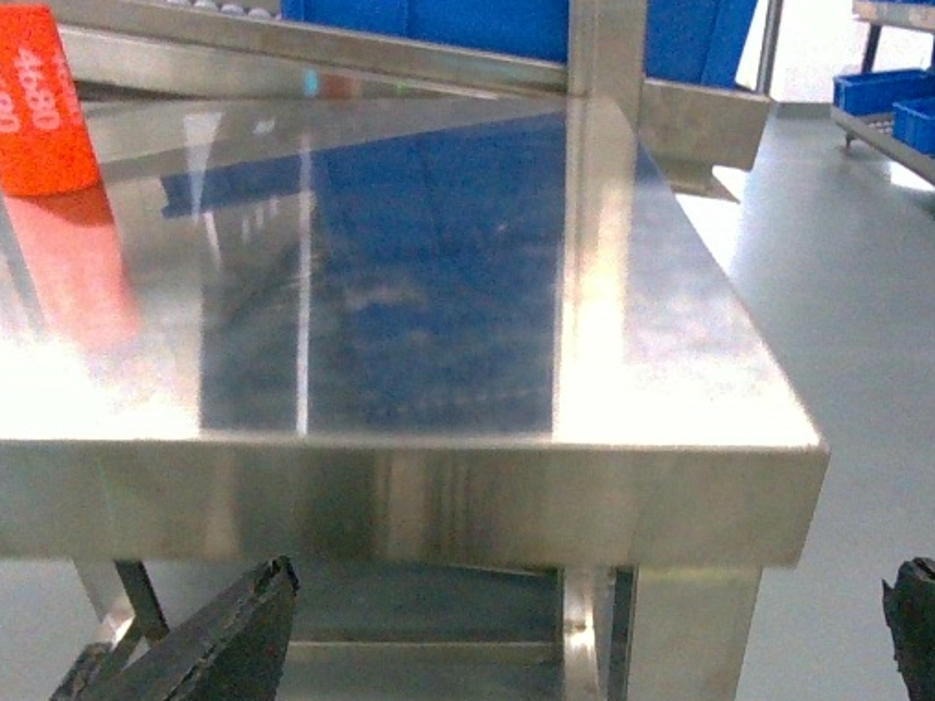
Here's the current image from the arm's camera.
fingertip-to-orange capacitor at (6, 56) distance: 40.7 cm
